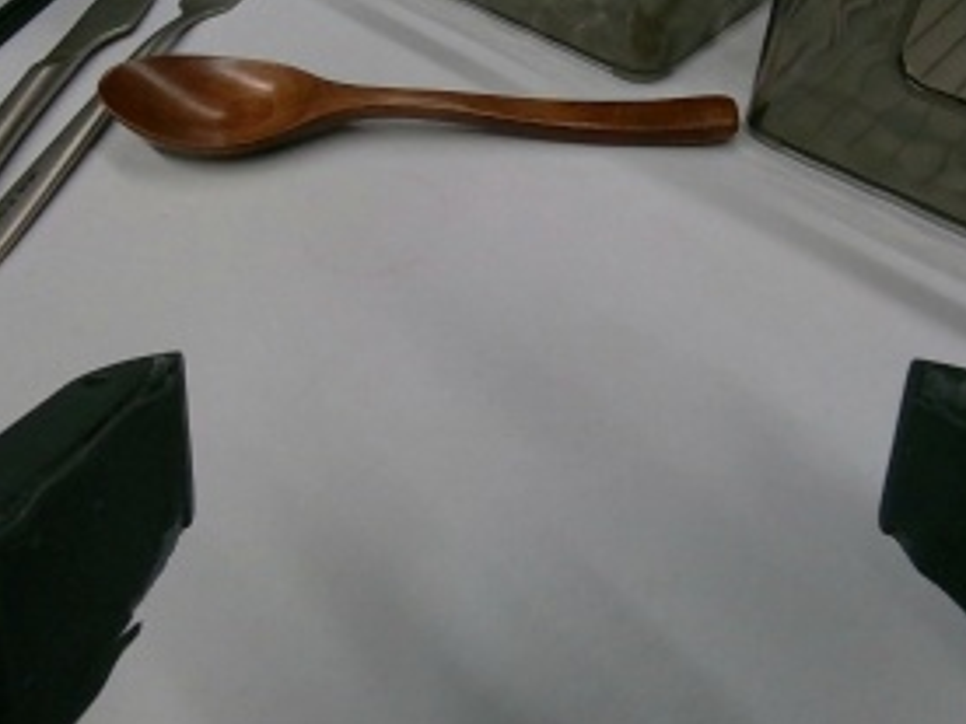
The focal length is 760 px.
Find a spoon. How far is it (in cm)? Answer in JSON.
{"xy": [208, 106], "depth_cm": 21.7}
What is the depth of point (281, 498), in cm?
15.3
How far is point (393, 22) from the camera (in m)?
0.262
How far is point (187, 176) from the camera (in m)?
0.219
